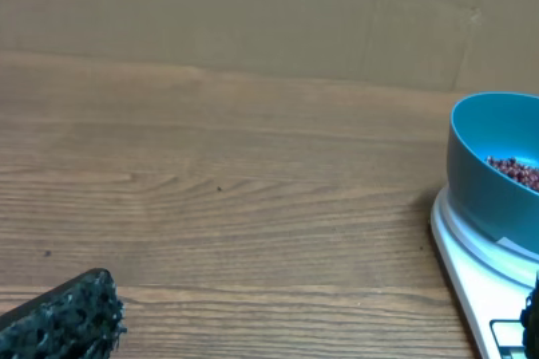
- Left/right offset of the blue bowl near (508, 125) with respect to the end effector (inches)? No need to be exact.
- 6 inches to the right
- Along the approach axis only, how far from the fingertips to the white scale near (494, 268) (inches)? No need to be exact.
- About 6 inches
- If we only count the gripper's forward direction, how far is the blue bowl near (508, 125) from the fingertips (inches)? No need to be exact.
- About 11 inches
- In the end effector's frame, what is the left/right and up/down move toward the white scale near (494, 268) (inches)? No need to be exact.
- 4 inches to the right, 6 inches down
